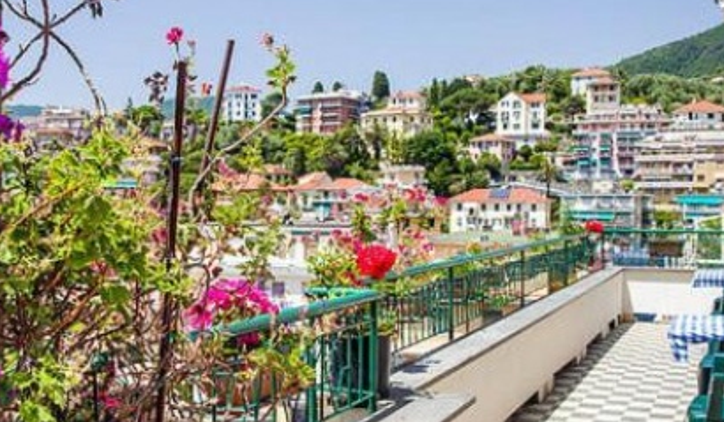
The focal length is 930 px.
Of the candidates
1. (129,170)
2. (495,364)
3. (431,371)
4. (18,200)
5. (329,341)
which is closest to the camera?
(18,200)

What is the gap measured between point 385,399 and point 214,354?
2052mm

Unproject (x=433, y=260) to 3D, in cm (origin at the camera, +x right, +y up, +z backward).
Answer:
(42, -29, -557)

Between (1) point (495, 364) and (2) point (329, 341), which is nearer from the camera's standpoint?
(2) point (329, 341)

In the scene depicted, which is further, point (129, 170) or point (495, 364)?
point (495, 364)

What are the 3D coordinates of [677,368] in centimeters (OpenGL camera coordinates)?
(297, -149, -906)

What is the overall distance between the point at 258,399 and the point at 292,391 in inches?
5.8

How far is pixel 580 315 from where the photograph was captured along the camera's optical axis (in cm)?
909

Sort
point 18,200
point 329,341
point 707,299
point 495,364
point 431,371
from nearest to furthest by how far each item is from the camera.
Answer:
1. point 18,200
2. point 329,341
3. point 431,371
4. point 495,364
5. point 707,299

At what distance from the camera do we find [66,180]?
147 centimetres

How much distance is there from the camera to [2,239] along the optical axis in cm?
149

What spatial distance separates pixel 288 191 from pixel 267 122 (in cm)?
21

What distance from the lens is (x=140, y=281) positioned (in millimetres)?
1748

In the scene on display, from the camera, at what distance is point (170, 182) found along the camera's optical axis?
6.93 ft

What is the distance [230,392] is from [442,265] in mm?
3158

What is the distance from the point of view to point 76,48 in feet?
6.24

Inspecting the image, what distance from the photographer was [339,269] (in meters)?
4.17

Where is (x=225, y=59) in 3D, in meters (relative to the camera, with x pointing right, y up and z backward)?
(-0.35, 0.38, -2.35)

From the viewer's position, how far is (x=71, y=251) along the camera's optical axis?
4.89 ft

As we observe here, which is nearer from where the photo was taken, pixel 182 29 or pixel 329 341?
pixel 182 29

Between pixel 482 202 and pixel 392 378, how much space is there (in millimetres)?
70289

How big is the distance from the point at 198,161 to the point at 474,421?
12.0ft

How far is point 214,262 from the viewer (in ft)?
7.07
